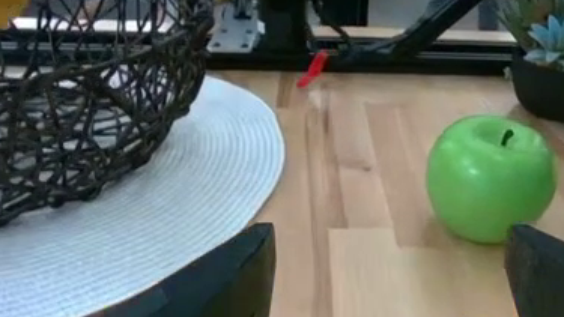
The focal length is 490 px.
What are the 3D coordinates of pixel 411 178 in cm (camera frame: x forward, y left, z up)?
(37.2, -10.2, -1.5)

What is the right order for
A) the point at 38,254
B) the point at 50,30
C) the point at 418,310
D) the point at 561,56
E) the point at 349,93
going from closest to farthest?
the point at 418,310, the point at 38,254, the point at 561,56, the point at 349,93, the point at 50,30

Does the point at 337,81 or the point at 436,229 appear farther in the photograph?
the point at 337,81

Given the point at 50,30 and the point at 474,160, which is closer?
the point at 474,160

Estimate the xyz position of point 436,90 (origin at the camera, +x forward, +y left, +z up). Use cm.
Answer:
(51.2, -16.9, 7.4)

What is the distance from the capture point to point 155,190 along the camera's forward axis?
35.9cm

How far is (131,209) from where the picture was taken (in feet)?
1.117

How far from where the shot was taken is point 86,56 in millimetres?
562

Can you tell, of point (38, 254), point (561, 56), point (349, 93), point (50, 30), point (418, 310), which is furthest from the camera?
point (50, 30)

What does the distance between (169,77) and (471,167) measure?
202mm

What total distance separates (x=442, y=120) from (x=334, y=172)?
144 mm

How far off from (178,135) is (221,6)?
0.909 feet

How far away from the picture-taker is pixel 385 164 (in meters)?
0.390

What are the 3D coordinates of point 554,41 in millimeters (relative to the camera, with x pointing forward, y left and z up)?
(399, -239, 103)

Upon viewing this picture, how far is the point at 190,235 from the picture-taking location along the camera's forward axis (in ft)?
1.041

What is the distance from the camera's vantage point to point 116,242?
1.027ft

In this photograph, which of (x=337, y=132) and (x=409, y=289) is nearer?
(x=409, y=289)

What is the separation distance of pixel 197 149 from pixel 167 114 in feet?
0.187

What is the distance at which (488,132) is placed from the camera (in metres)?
0.290

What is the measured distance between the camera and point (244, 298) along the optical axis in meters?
0.085

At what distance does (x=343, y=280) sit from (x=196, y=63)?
185 mm

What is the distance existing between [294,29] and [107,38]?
21.3 cm

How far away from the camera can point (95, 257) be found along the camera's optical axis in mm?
302
